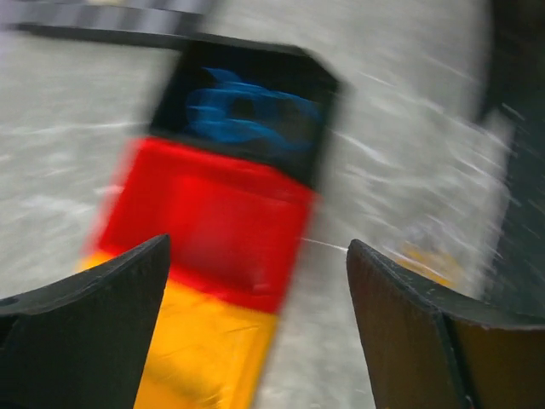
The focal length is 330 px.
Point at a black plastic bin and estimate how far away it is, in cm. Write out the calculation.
Pixel: (252, 101)
Endpoints: (172, 74), (328, 125)
Apparent size = √((328 - 172)² + (125 - 74)²) = 164 px
Physical size ≈ 17.1 cm
Distance from the camera = focal length · physical size / apparent size = 330 · 17.1 / 164 = 34.4 cm
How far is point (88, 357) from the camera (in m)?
0.085
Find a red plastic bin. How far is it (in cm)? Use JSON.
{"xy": [233, 215], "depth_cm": 36.6}
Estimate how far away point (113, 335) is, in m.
0.098
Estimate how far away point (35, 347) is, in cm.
6.6
